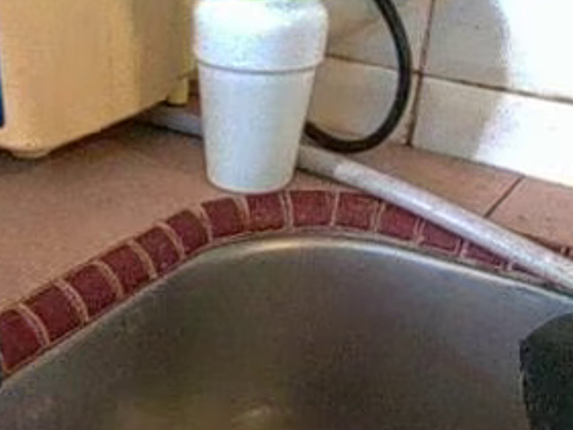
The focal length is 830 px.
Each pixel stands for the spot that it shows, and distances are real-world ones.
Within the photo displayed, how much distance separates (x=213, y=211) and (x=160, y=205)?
2.2 centimetres

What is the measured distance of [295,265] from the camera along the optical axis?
32.9 centimetres

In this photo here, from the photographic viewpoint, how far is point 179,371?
0.310 metres

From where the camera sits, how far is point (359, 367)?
1.095 ft

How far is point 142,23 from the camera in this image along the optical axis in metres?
0.354

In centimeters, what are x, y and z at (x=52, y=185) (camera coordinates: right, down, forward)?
(-10.0, -1.3, 34.1)

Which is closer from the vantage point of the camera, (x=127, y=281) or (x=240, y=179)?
(x=127, y=281)

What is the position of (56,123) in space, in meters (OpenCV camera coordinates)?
(-0.092, -0.036, 0.322)

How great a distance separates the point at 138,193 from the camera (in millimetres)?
341

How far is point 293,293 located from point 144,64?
12.2 cm

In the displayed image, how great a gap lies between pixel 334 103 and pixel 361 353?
13.5 cm

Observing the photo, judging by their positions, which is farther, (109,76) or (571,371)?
(109,76)

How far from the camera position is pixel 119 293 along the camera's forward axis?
28.5 cm

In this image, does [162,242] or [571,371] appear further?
[162,242]

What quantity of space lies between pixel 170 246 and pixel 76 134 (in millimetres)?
65

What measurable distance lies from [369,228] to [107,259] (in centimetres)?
10.7

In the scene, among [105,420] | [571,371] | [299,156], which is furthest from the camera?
[299,156]

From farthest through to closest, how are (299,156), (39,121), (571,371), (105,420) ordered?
(299,156)
(39,121)
(105,420)
(571,371)

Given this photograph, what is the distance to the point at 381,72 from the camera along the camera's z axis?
39.6cm

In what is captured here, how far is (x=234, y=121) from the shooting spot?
332 millimetres

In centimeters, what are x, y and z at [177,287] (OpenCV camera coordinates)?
(-4.2, 2.8, 30.8)

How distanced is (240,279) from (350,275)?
0.044 metres

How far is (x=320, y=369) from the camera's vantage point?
0.334 m
